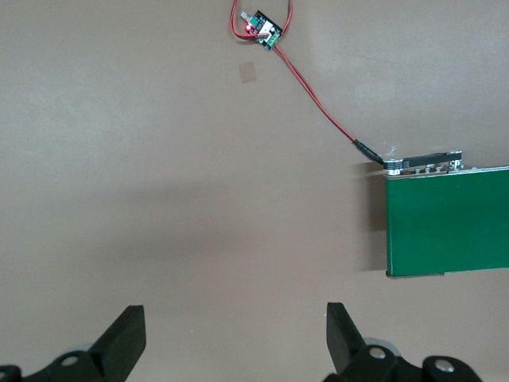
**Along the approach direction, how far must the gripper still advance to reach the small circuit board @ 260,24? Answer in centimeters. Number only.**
31.8

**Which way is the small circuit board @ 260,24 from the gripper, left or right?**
right

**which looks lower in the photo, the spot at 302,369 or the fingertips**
the spot at 302,369

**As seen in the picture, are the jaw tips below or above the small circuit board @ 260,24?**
below

